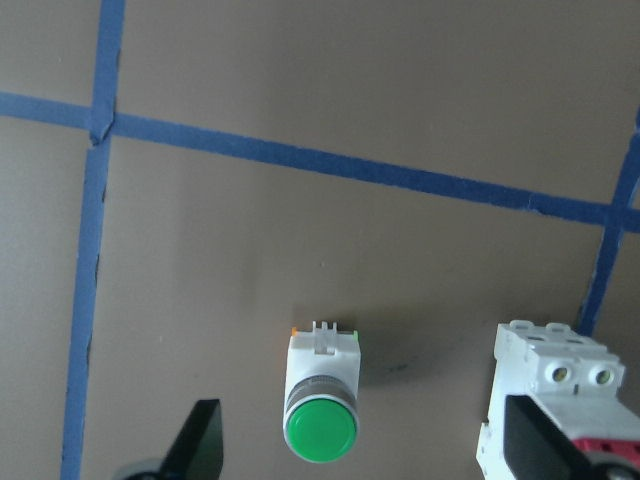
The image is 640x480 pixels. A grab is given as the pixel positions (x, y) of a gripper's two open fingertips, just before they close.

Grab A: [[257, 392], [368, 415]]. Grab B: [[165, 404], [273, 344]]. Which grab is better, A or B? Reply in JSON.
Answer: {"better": "A", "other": "misses"}

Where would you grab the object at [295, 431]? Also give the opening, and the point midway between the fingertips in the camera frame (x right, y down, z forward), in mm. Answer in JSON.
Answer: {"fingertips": [[259, 384], [385, 381]], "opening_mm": 53, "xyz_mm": [-1, 61, 193]}

